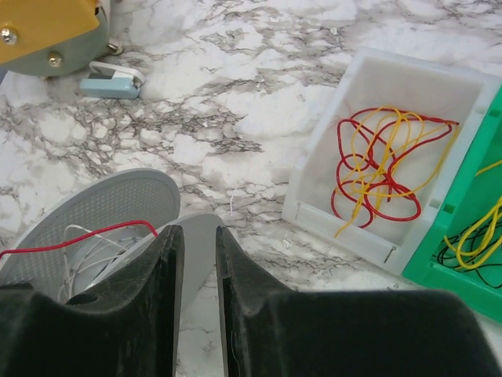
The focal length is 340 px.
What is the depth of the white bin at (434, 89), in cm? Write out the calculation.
Physical size ≈ 18.4 cm
Edges: (338, 244), (428, 62)
Size in pixels = √((428 − 338)² + (244 − 62)²) = 203 px
Distance from the camera = focal length × physical size / size in pixels = 340 × 18.4 / 203 = 30.8 cm
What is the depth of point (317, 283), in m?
0.350
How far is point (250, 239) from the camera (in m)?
0.389
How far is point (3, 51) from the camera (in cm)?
47.7
